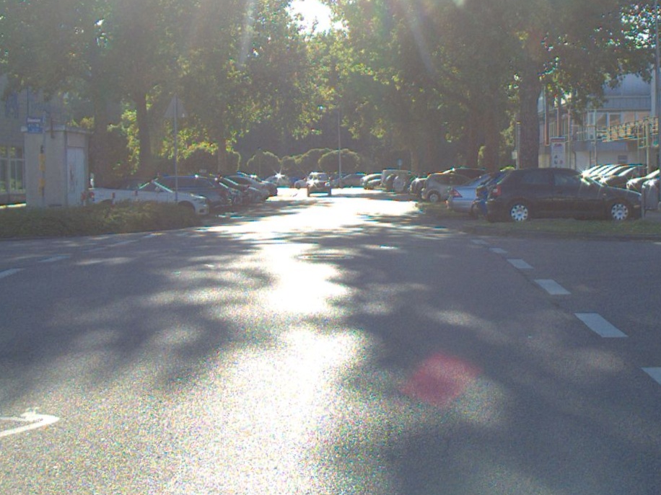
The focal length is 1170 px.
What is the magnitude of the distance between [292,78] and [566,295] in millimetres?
67037

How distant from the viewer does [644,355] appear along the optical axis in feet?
31.8

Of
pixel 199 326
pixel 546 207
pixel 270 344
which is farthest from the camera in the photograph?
pixel 546 207

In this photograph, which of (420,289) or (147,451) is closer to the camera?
(147,451)

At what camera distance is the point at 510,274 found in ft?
52.0

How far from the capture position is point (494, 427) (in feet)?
23.5

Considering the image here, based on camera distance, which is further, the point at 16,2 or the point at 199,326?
the point at 16,2

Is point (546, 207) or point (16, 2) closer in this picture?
point (546, 207)

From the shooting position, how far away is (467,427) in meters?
7.15

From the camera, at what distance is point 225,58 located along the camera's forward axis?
4522 centimetres

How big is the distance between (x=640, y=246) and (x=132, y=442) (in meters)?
16.3

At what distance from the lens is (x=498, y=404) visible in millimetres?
7845

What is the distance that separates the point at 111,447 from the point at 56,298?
7531mm

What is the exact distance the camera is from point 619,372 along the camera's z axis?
8.92 meters

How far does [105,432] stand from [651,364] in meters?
4.50

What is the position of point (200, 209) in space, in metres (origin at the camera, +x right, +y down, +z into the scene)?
(-4.58, -1.30, 41.83)

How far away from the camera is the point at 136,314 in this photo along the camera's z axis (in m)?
12.5

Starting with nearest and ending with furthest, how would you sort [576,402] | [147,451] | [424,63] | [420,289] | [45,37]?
[147,451] → [576,402] → [420,289] → [45,37] → [424,63]

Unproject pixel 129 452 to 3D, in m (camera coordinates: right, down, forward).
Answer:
(-1.11, 1.08, 6.62)

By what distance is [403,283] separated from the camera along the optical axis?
1464 centimetres

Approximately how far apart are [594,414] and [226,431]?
236cm

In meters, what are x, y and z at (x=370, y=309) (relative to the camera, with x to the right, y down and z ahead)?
(0.43, 0.62, 12.38)

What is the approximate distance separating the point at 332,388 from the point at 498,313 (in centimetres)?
418
